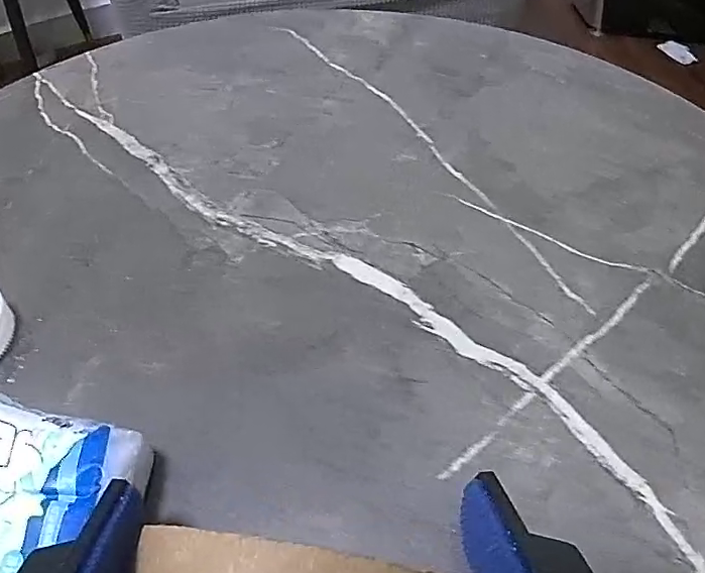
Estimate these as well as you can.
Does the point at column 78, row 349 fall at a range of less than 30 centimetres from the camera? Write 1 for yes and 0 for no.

1

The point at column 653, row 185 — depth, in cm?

around 18.9 centimetres

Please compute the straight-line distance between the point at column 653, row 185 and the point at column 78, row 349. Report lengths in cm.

around 18.8 centimetres

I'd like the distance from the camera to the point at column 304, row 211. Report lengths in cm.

around 19.1 centimetres

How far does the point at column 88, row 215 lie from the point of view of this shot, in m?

around 0.200 metres

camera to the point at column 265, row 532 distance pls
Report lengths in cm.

around 12.5 centimetres

